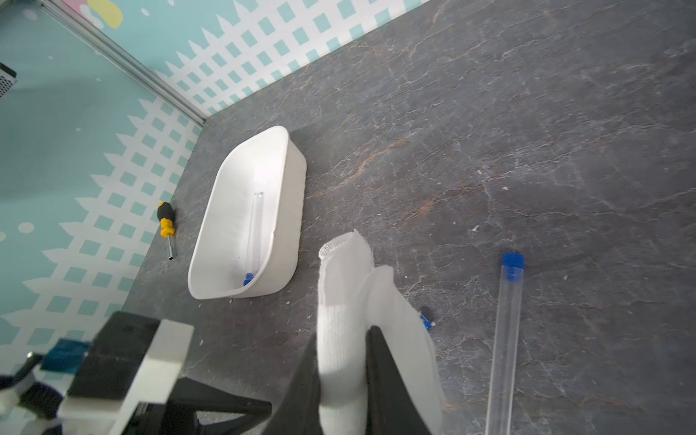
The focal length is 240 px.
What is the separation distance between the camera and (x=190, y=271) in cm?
35.0

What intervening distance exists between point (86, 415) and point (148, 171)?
75.2cm

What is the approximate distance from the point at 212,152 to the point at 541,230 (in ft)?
2.307

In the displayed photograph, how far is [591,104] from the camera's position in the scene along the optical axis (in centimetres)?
23.2

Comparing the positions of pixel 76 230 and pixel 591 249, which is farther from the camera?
pixel 76 230

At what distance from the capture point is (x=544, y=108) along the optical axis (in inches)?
9.96

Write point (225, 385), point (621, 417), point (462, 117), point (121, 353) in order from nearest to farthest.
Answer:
1. point (121, 353)
2. point (621, 417)
3. point (462, 117)
4. point (225, 385)

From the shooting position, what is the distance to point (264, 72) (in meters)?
0.657

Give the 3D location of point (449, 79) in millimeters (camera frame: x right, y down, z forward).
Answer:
(147, -168, 333)

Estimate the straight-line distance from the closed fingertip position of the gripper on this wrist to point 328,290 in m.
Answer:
0.031

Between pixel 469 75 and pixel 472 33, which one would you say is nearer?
pixel 469 75

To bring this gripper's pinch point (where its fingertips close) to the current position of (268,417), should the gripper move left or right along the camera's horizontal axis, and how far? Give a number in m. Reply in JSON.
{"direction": "left", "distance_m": 0.070}

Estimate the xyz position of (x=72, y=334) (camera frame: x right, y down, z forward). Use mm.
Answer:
(-610, 261, 549)

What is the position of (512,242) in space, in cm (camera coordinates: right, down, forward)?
(15.5, 2.7, 22.1)

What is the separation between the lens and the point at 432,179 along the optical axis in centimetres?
28.7

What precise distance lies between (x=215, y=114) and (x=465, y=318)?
83.0 cm

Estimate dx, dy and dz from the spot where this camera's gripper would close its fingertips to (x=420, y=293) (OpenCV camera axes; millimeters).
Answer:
(78, 26, 148)

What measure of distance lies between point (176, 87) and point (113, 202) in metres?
0.366

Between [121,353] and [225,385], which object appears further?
[225,385]

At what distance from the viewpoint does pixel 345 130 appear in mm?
403

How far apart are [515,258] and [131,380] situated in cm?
27.6

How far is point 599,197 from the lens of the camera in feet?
0.663

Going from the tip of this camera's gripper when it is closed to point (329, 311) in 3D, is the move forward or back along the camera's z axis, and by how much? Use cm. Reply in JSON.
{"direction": "back", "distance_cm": 2.0}

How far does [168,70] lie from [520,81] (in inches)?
33.76

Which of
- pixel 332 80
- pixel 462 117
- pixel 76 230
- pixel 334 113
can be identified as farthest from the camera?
pixel 76 230

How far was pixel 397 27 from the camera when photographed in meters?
0.442

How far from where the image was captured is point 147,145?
0.710 meters
